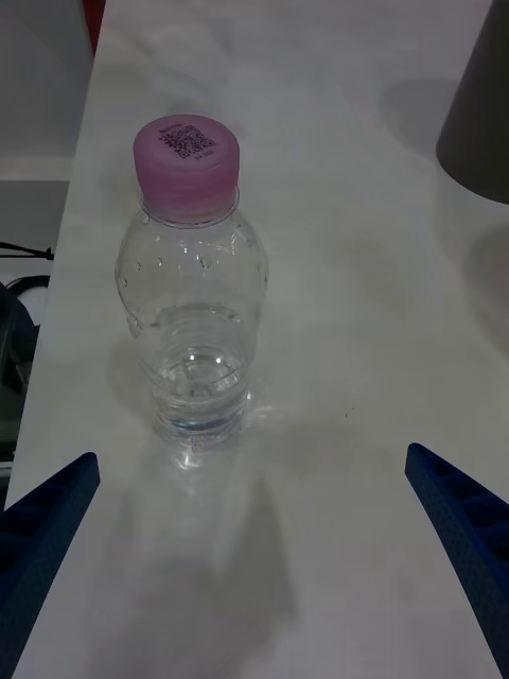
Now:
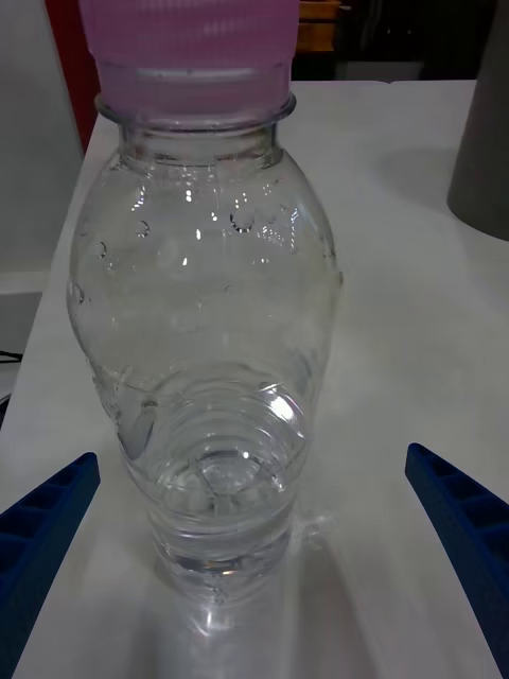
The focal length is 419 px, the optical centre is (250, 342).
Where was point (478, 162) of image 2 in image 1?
[465, 118]
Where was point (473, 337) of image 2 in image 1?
[419, 284]
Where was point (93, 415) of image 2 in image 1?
[111, 319]
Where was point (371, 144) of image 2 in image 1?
[383, 71]
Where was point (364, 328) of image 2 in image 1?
[331, 267]
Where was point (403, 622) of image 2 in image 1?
[311, 473]
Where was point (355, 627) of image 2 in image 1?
[279, 473]
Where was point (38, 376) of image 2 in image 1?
[67, 284]
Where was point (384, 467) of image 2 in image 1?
[321, 377]
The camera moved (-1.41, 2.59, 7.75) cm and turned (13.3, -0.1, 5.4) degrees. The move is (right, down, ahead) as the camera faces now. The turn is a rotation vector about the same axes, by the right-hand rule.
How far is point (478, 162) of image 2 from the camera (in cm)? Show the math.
In image 1: (465, 118)
Lens distortion: small
Without the rotation = (465, 118) rotated by (-13.3, 0.1, -5.4) degrees = (430, 214)
Parallax in y = 214 - 162 = 52 px
Pixels from centre = 214 - 342 = -128 px
Depth = (focal length * move down - pixels from centre * move ahead) / parallax = (419 * 2.59 - (-128) * 7.75) / 52 = (1085.21 - (-992)) / 52 = 2077.21 / 52 = 39.9 cm
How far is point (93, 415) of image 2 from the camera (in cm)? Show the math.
In image 1: (111, 319)
Lens distortion: small
Without the rotation = (111, 319) rotated by (-13.3, 0.1, -5.4) degrees = (112, 430)
Parallax in x = 112 - 93 = 19 px
Pixels from centre = 112 - 250 = -138 px
Depth = (focal length * move right - pixels from centre * move ahead) / parallax = (419 * (-1.41) - (-138) * 7.75) / 19 = (-590.79 - (-1069.5)) / 19 = 478.71 / 19 = 25.2 cm
